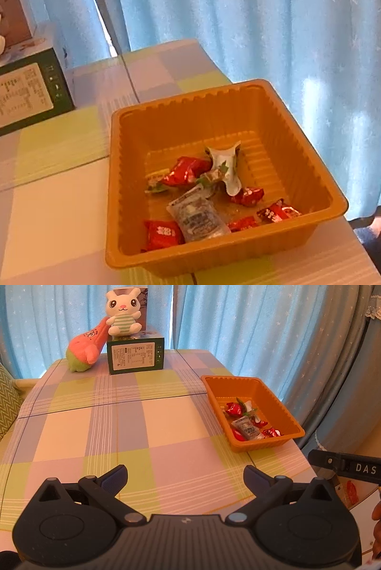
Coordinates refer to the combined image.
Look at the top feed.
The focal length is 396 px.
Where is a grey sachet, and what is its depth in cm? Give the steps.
Position in the image: (197, 215)
Edge pixels: (178, 224), (215, 207)
Span in the image = √((215 − 178)² + (224 − 207)²) = 41 px
Actual span ≈ 4.1 cm
Depth = focal length × actual span ÷ span in the image = 396 × 4.1 ÷ 41 = 39.6 cm
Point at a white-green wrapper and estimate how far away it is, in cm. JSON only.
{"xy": [227, 164], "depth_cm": 46.2}
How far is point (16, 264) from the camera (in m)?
0.439
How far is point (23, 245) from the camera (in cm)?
46.0
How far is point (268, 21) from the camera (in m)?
0.855
